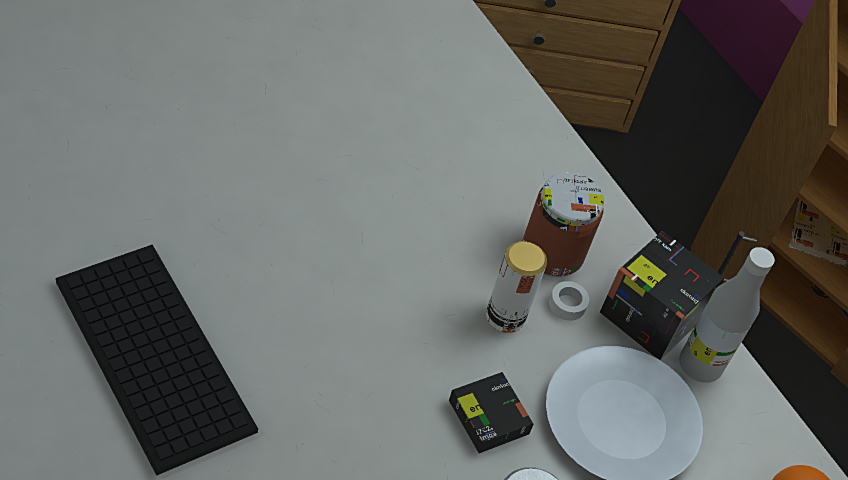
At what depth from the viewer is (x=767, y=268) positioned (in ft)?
5.355

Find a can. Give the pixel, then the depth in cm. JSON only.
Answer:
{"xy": [516, 286], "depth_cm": 171.5}

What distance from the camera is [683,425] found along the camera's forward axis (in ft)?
5.706

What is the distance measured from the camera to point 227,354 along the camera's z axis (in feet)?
5.618

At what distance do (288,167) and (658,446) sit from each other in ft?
2.055

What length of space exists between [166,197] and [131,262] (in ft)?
0.425

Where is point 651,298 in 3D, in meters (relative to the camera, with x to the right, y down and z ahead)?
(0.288, 0.074, 1.753)

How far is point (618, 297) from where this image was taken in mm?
1798

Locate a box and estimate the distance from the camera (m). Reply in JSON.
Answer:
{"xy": [490, 412], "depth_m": 1.689}

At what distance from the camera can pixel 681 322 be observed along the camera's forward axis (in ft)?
5.731

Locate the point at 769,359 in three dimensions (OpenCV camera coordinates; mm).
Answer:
(724, 250, 2905)

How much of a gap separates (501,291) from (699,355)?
26.8 centimetres

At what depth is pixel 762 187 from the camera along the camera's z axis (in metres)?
2.530

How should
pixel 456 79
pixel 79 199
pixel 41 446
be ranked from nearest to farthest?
pixel 41 446 → pixel 79 199 → pixel 456 79

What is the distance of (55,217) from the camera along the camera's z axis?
179.9 centimetres

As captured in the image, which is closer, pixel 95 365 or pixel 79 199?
pixel 95 365

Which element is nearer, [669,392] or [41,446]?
[41,446]

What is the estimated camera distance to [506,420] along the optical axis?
168.5 cm

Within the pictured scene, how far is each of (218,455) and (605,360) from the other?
50.8 cm
